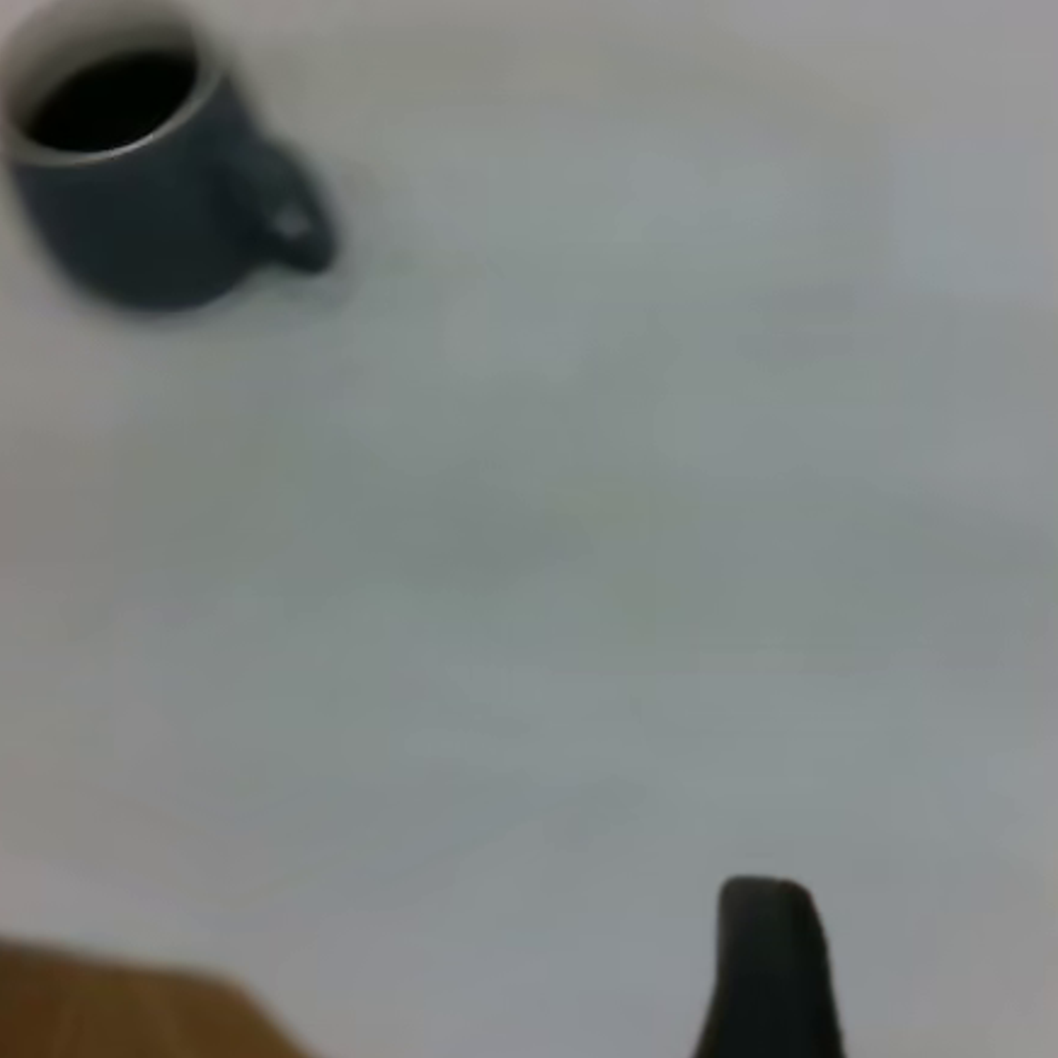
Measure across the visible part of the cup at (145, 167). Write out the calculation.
Physical span: about 9.5 cm
Edge pixels: (41, 243), (243, 96)
Span in pixels = sqrt((243 - 41)^2 + (243 - 96)^2) = 250 px
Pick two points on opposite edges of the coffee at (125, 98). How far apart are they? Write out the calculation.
Physical span: about 6.7 cm
Edge pixels: (28, 135), (198, 71)
Span in pixels = sqrt((198 - 28)^2 + (135 - 71)^2) = 182 px
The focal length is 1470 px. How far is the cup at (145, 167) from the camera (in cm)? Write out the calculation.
Distance = focal length * physical span / span in pixels = 1470 * 9.5 / 250 = 55.9 cm
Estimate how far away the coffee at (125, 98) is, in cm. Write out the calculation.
Distance = focal length * physical span / span in pixels = 1470 * 6.7 / 182 = 54.1 cm
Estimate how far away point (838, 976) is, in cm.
46.9
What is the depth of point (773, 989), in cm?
10.2
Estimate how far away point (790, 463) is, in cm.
54.8
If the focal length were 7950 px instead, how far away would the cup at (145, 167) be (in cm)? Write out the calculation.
Distance = focal length * physical span / span in pixels = 7950 * 9.5 / 250 = 302.1 cm
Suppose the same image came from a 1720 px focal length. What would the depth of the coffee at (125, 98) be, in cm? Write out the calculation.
Distance = focal length * physical span / span in pixels = 1720 * 6.7 / 182 = 63.3 cm
